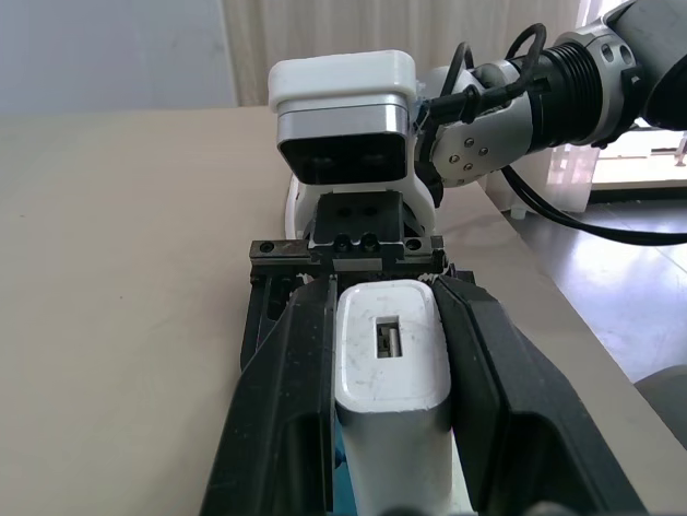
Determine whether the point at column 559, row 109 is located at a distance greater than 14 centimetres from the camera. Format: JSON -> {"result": true}
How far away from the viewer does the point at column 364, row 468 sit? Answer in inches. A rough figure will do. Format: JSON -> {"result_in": 3}
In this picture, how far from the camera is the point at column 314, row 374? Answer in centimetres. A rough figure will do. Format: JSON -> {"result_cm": 7}
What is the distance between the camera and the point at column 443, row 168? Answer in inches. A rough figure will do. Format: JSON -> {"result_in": 10}
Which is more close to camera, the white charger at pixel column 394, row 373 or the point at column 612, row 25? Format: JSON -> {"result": "white charger at pixel column 394, row 373"}
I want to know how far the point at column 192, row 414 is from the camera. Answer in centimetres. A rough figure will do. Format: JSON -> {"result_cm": 17}
